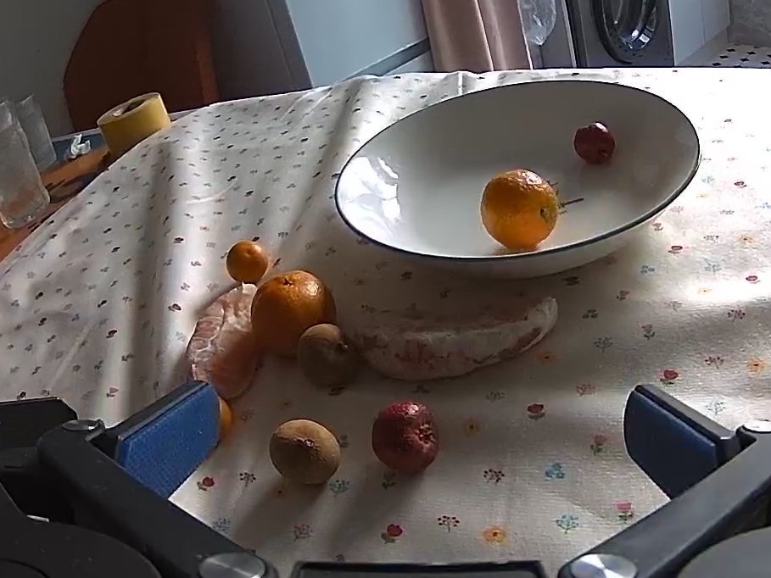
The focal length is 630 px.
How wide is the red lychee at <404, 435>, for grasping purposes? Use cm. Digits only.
2.4
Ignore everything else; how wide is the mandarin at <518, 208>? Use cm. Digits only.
4.1
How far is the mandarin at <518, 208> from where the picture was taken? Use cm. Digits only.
30.6
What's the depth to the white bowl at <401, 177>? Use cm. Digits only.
39.2
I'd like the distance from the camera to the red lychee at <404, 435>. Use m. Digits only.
0.220
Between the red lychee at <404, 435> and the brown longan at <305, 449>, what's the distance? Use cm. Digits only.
3.7
